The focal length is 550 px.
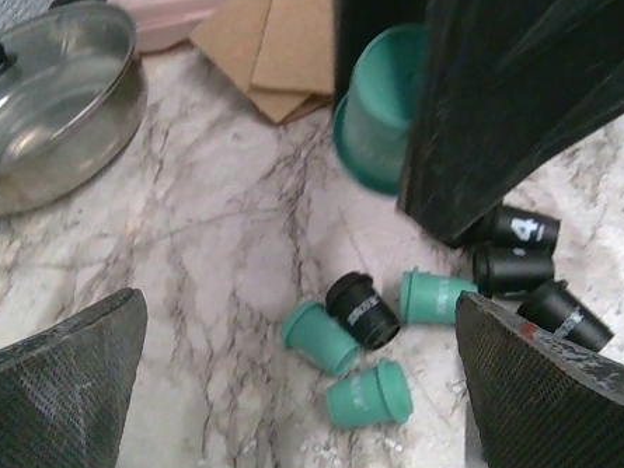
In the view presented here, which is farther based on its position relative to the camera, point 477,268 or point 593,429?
point 477,268

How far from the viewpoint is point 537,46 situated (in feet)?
0.333

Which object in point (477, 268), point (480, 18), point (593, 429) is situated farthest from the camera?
point (477, 268)

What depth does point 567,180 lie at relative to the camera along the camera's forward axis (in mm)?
376

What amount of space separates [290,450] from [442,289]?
0.128 metres

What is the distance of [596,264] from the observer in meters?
0.331

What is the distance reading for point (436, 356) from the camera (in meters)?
0.321

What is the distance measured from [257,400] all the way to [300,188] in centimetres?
17.6

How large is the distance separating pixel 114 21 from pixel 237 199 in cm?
26.7

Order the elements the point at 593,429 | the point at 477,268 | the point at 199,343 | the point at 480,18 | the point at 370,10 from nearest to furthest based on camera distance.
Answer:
the point at 593,429 → the point at 480,18 → the point at 370,10 → the point at 477,268 → the point at 199,343

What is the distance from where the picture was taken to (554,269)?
317 millimetres

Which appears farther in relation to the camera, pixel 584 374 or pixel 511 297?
pixel 511 297

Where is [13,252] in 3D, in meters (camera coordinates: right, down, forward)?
(-0.278, 0.018, 0.504)

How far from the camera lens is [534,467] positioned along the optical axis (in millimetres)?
98

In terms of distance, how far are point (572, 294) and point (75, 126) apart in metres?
0.404

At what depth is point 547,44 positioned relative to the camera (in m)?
0.102

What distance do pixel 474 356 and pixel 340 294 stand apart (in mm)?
203

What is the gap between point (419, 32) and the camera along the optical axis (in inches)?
4.57

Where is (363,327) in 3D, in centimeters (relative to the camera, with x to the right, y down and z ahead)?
(3.1, 5.5, 32.7)

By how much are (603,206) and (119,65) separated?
0.493m

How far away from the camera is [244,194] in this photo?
18.14 inches

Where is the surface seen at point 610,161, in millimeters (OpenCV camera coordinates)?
(204, -49, 375)

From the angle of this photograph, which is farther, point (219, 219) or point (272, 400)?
point (219, 219)
